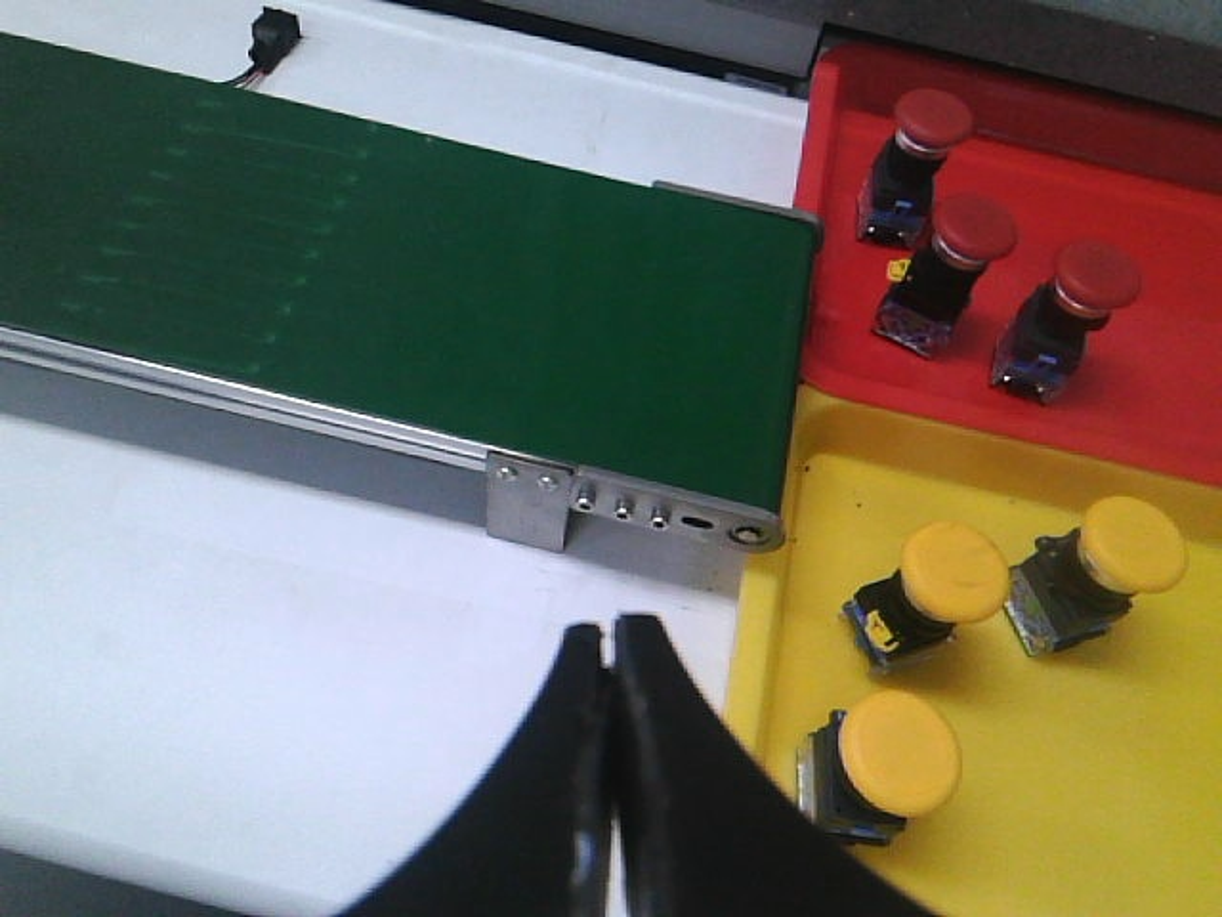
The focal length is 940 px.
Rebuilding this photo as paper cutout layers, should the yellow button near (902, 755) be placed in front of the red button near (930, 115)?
yes
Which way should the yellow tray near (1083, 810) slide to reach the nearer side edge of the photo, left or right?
right
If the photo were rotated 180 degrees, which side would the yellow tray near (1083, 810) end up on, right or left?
left
